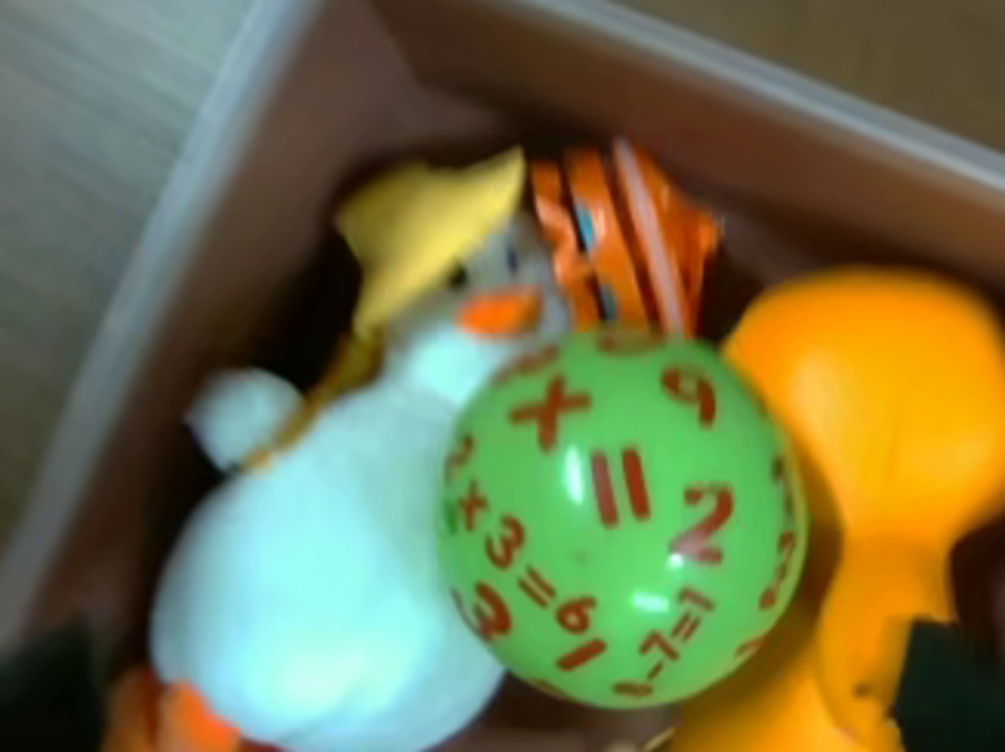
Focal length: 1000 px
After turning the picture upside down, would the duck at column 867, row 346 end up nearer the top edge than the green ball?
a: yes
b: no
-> b: no
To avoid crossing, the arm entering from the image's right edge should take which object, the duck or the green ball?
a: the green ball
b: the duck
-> b: the duck
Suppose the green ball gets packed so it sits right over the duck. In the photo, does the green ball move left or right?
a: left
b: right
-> b: right
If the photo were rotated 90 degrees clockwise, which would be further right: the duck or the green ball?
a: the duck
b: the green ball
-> a: the duck
